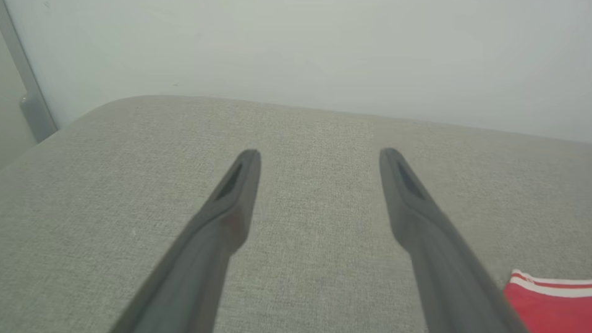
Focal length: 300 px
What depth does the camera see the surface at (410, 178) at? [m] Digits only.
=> 0.086
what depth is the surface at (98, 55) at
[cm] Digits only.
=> 64.9
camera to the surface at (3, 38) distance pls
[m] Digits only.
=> 0.630
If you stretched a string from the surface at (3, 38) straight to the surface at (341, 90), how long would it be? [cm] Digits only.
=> 70.0
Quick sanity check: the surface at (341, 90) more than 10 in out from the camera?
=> yes
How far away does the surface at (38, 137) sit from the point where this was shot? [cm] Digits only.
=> 75.0
